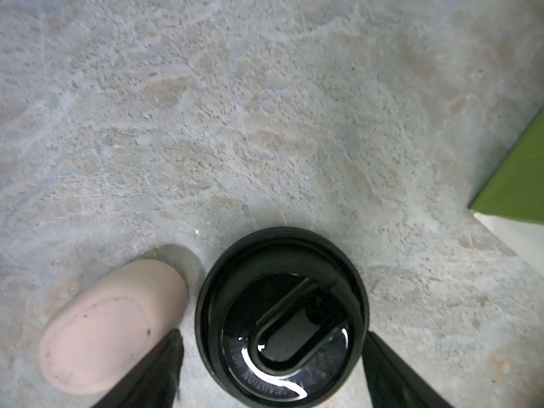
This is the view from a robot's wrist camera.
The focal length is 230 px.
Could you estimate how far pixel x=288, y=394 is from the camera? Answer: 9.2 cm
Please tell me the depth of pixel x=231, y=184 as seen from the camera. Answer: 11.7 cm
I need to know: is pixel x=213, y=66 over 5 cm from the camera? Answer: Yes
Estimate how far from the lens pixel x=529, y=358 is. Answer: 13.4 cm
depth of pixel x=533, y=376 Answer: 13.5 cm
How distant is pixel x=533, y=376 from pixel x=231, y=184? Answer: 20.8 cm
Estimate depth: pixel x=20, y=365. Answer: 11.5 cm
